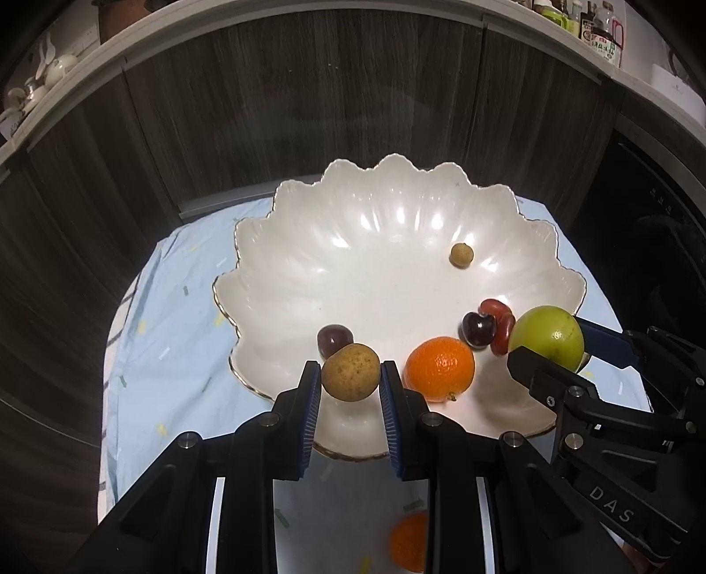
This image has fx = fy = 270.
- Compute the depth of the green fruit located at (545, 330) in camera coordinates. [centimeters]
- 11.2 centimeters
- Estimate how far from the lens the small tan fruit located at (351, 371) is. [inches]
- 4.3 inches
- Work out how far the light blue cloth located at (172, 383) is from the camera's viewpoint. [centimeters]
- 18.8 centimeters
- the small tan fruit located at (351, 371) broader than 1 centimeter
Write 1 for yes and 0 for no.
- 1
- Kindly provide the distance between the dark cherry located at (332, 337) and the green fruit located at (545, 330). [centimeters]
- 13.5 centimeters
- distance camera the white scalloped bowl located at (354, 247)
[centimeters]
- 26.6 centimeters
